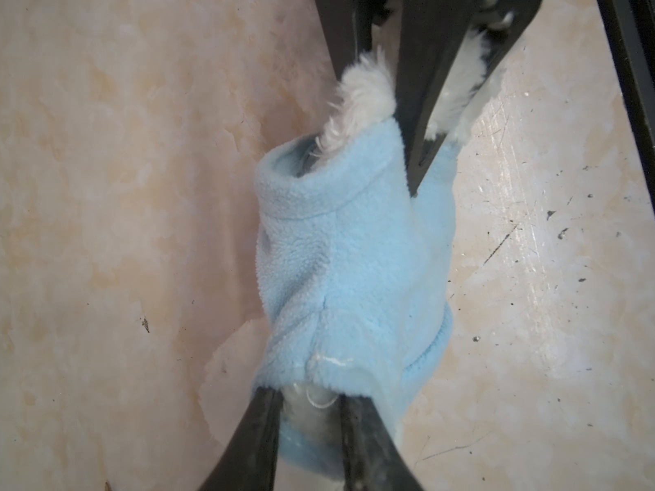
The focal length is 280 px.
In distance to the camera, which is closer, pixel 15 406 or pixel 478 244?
pixel 478 244

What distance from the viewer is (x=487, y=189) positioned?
21.0 centimetres

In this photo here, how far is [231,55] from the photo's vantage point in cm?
24.8

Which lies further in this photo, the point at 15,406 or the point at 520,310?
the point at 15,406

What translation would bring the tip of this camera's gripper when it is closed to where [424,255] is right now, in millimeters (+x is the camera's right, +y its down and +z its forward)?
(45, -43, 13)

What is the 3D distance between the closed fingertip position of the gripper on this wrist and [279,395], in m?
0.01

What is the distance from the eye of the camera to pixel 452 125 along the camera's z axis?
11.0 centimetres

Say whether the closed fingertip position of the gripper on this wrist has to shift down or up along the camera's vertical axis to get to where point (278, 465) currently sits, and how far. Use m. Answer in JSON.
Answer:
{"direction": "down", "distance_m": 0.040}

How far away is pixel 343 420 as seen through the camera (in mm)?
81

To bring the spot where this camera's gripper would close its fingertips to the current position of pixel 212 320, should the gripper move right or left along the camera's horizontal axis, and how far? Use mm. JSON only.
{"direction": "left", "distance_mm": 100}

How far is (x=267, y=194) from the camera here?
8.8cm

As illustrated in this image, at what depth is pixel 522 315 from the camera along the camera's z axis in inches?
8.13

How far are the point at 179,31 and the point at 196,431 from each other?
1.197 ft

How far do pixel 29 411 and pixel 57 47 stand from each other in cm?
39.4

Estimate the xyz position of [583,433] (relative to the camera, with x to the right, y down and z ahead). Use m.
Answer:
(0.169, 0.117, 0.201)

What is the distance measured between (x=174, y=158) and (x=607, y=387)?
14.96 inches

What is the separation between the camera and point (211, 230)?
0.826ft

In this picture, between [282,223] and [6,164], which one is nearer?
[282,223]

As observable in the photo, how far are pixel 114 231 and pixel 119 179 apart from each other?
0.05m

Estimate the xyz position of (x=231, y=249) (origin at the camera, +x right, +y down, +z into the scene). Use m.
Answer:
(-0.089, 0.003, 0.248)

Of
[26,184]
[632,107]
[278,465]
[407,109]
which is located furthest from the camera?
[26,184]

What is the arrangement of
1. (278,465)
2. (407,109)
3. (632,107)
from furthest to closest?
(632,107)
(278,465)
(407,109)

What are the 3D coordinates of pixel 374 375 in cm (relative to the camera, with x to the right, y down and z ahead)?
(1.4, 3.6, 8.4)

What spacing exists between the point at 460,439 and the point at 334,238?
0.677 ft

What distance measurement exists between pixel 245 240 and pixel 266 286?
155 mm

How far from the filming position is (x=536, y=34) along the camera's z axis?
203 millimetres

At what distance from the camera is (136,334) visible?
0.27 metres
